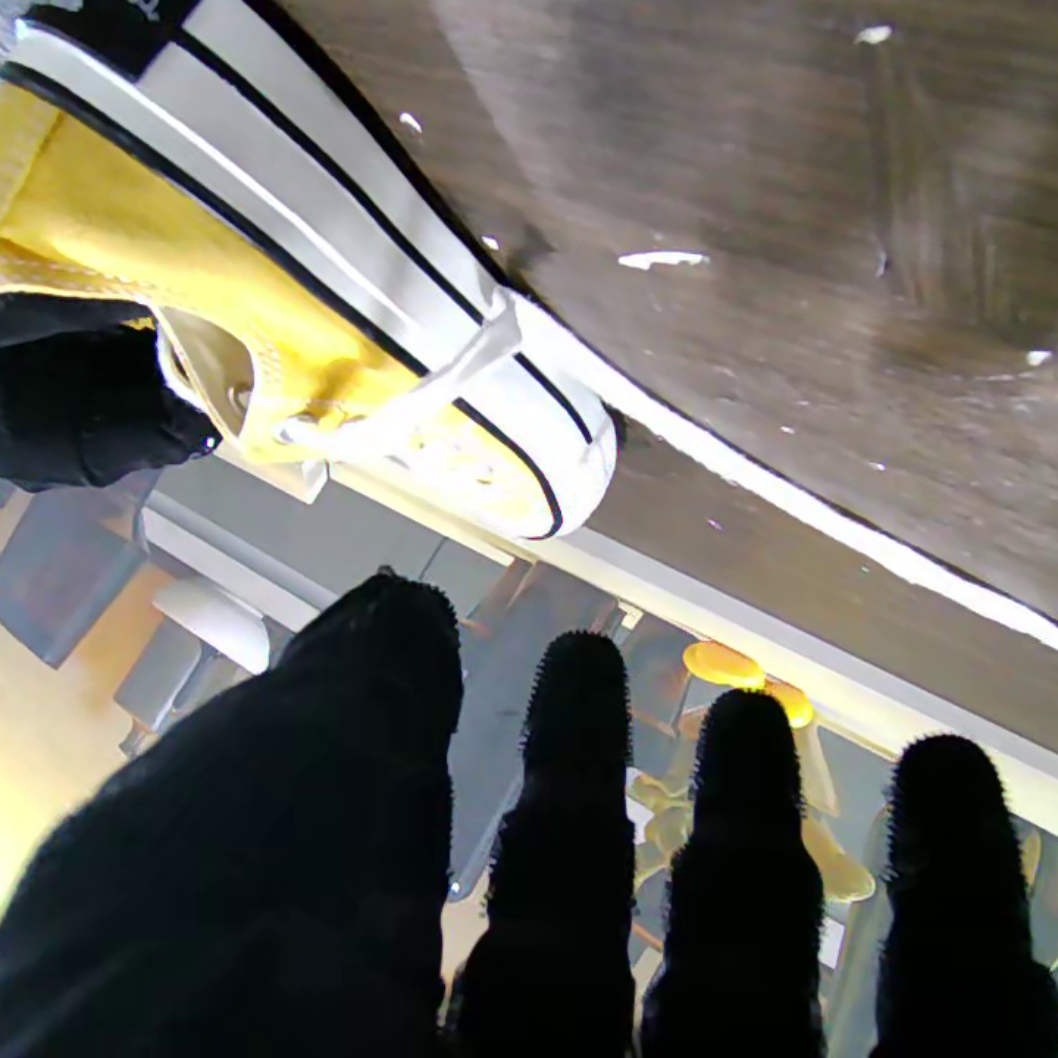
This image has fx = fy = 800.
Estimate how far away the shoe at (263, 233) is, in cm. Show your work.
Real size ≈ 17.3 cm
Opposite edges: (1, 74), (615, 447)
Size in the image = √((615 - 1)² + (447 - 74)²) = 718 px
Depth = focal length · real size / size in the image = 800 · 17.3 / 718 = 19.3 cm
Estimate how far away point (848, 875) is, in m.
0.484
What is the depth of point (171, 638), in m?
0.691
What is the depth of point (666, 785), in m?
0.521
